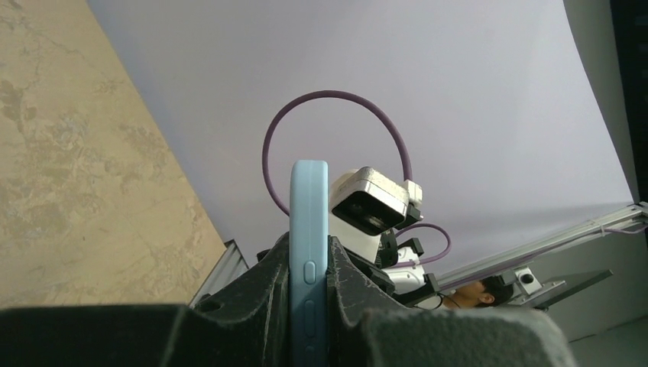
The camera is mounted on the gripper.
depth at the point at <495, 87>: 717 millimeters
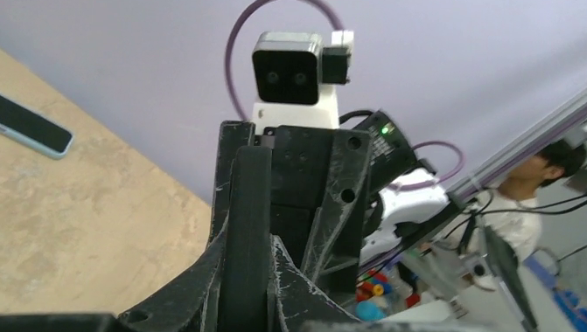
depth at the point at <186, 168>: 802 millimeters
